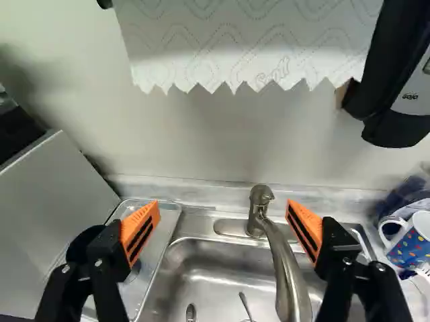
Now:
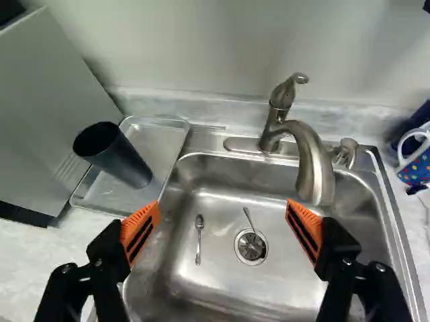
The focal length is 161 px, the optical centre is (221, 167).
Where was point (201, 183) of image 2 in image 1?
[193, 264]
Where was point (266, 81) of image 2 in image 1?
[248, 172]
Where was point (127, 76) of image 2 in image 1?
[128, 167]
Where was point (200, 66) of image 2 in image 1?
[190, 162]
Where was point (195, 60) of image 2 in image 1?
[186, 158]
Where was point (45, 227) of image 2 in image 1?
out of view
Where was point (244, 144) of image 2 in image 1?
[233, 227]
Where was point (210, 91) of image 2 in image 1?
[200, 178]
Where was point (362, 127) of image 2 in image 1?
[342, 206]
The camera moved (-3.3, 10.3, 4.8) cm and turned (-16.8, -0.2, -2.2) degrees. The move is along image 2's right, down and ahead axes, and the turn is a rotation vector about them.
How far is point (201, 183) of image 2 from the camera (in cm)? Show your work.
In image 1: (193, 264)
Lens distortion: small
Without the rotation = (193, 264) rotated by (16.8, 0.2, 2.2) degrees = (194, 207)
Parallax in y = 207 - 183 = 24 px
Pixels from centre = 207 - 167 = 40 px
Depth = (focal length * move down - pixels from centre * move ahead) / parallax = (161 * 10.3 - 40 * 4.8) / 24 = (1658.3 - 192) / 24 = 1466.3 / 24 = 61.1 cm
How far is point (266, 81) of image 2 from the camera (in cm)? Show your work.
In image 1: (248, 172)
Lens distortion: small
Without the rotation = (248, 172) rotated by (16.8, 0.2, 2.2) degrees = (250, 125)
Parallax in y = 125 - 81 = 44 px
Pixels from centre = 125 - 167 = -42 px
Depth = (focal length * move down - pixels from centre * move ahead) / parallax = (161 * 10.3 - (-42) * 4.8) / 44 = (1658.3 - (-201.6)) / 44 = 1859.9 / 44 = 42.3 cm
